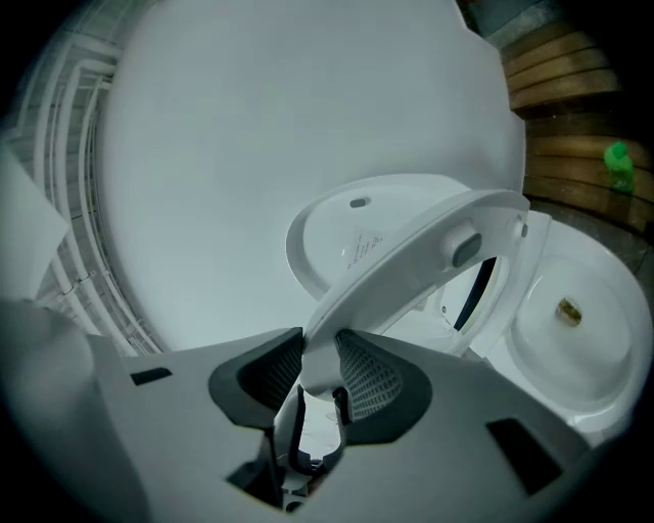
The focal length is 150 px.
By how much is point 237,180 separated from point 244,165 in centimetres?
4.9

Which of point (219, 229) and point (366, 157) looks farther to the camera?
point (219, 229)

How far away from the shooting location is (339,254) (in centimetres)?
43.7

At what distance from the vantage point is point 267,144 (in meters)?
0.361

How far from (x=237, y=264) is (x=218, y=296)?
23.5 centimetres

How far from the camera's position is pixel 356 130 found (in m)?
0.340

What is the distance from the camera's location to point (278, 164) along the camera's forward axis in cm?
38.3

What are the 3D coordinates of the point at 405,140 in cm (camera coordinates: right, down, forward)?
(22.4, -33.1, 34.3)

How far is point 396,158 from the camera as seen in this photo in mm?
363

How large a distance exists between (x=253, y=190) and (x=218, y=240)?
23.8 cm

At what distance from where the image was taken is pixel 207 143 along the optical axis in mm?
360

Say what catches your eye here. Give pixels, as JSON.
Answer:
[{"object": "bowl", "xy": [577, 328]}]

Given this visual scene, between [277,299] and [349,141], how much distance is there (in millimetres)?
559

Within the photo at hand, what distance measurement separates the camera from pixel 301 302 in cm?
53.2

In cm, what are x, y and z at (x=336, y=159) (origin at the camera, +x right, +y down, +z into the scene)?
(3.0, -26.3, 37.1)

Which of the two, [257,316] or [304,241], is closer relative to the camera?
[304,241]

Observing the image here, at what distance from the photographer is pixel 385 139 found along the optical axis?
1.134 feet
